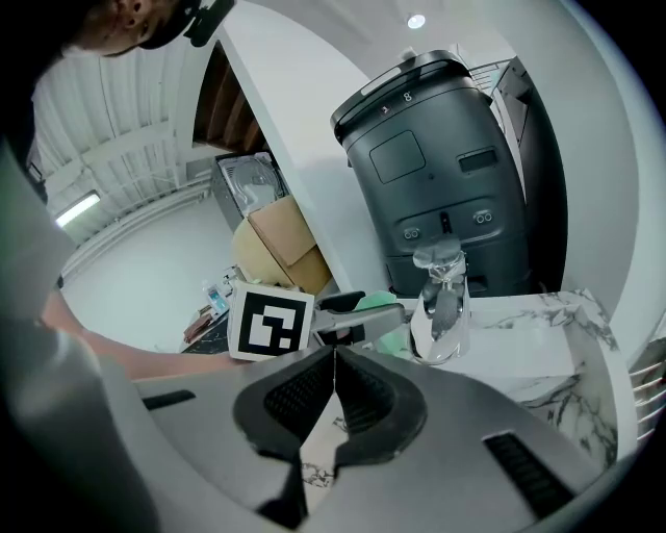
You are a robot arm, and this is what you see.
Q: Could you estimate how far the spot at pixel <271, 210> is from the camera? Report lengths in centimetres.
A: ~58.7 cm
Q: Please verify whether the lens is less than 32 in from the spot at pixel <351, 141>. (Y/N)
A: Y
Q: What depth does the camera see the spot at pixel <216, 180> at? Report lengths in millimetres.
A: ~1181 mm
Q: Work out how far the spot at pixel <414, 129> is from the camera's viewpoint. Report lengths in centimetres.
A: ~33.2 cm
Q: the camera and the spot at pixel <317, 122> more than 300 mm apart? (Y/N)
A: Y
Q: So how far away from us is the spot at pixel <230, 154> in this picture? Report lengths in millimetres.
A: ~1114 mm
